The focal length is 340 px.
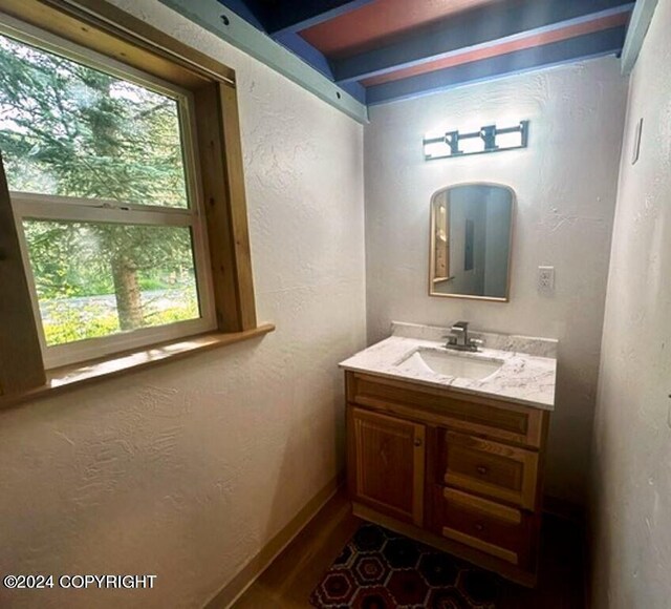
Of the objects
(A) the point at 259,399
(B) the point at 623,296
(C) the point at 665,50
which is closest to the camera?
(C) the point at 665,50

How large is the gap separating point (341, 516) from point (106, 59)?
2065 millimetres

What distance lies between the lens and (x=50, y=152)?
0.87m

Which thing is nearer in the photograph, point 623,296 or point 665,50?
point 665,50

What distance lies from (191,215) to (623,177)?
162cm

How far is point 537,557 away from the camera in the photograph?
132cm

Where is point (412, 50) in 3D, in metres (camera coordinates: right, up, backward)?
(0.32, 1.05, -1.43)

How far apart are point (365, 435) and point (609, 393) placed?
38.1 inches

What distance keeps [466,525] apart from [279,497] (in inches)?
31.7

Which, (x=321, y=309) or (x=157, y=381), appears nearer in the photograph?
(x=157, y=381)

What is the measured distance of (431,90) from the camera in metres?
1.68

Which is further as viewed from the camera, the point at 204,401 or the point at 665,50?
the point at 204,401

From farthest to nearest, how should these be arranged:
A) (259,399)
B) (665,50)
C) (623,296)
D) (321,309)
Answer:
(321,309)
(259,399)
(623,296)
(665,50)

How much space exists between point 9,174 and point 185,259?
1.60ft

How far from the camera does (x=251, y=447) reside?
139 centimetres

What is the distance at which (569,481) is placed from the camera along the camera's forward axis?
1688mm

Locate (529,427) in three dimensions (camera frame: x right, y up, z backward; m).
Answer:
(0.70, -0.44, -1.24)

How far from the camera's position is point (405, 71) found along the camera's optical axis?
5.43 ft

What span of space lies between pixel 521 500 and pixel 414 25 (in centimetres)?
187

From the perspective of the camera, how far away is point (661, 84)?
844 millimetres

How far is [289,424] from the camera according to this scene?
159cm

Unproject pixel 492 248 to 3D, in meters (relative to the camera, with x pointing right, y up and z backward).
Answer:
(0.77, 0.28, -1.70)

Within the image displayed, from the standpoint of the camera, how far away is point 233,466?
1322 mm
